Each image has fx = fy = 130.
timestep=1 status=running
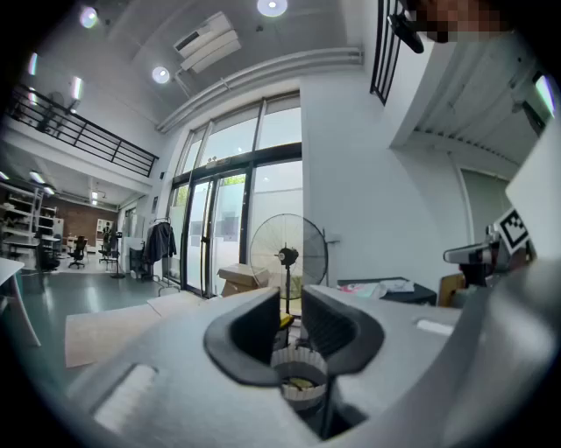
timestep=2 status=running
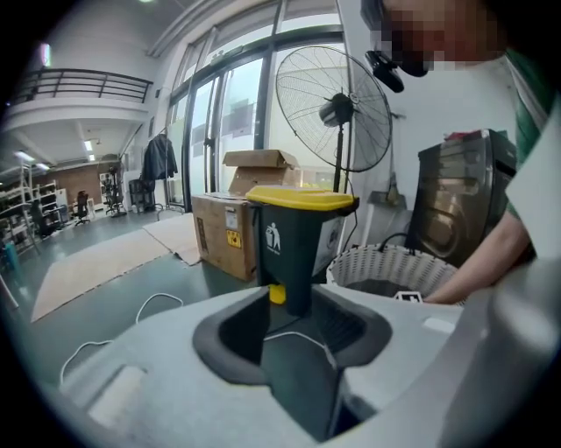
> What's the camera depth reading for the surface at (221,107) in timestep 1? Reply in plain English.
257 centimetres.
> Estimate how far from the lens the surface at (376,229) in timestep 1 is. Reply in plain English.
Somewhere near 125 centimetres.
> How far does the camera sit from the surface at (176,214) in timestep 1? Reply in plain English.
About 268 centimetres.
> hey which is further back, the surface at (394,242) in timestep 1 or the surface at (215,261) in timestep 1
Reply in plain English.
The surface at (215,261) in timestep 1, I'd say.
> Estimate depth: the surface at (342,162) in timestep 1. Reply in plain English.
146 centimetres, roughly.
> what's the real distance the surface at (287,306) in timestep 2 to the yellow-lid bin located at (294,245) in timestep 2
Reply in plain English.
approx 31 centimetres
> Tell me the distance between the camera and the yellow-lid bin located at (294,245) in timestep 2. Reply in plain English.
Close to 42 centimetres.
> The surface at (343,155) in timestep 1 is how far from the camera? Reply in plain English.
That's 146 centimetres.
